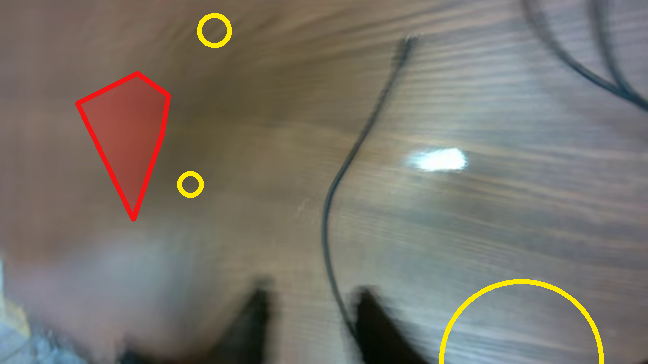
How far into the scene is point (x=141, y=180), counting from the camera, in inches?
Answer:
Depth: 18.6 in.
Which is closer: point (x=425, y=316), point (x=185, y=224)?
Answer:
It's point (x=425, y=316).
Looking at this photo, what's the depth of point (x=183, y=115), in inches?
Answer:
Close to 16.9 in.
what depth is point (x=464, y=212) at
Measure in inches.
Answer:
Looks like 11.6 in.
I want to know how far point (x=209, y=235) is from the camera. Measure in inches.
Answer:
It's about 16.8 in away.
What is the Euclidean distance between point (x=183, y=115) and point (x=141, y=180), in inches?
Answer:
4.9 in
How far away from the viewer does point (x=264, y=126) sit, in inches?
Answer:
It's roughly 14.8 in from the lens.
